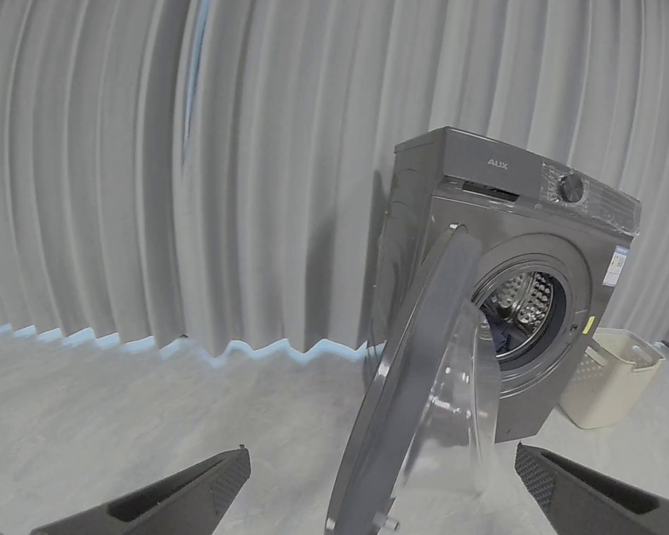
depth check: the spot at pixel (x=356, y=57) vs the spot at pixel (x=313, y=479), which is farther The spot at pixel (x=356, y=57).
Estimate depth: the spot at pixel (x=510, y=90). Approximately 34.2 inches.
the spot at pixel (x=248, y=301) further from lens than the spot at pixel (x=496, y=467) Yes.
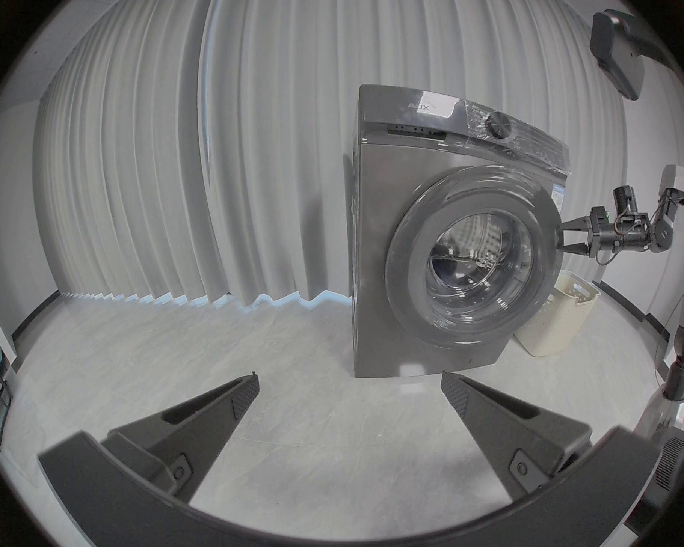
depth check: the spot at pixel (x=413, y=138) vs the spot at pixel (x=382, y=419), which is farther The spot at pixel (x=382, y=419).
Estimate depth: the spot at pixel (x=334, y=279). Approximately 42.2 inches.
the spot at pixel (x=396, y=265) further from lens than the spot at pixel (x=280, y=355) No.
